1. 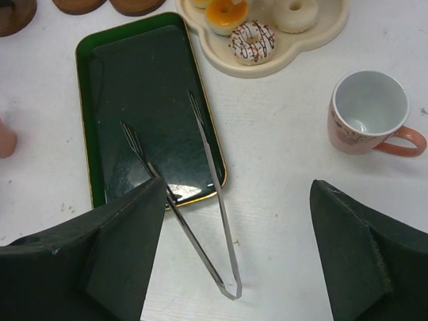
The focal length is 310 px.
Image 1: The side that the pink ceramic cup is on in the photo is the right.
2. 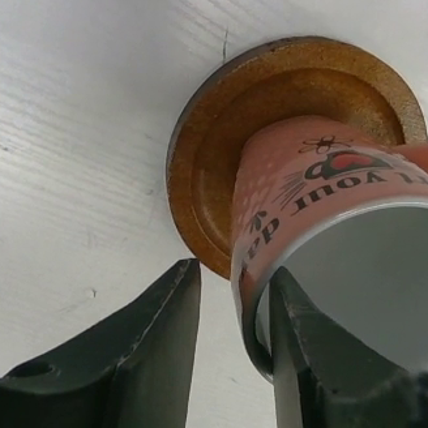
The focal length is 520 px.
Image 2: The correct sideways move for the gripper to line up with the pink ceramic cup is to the right.
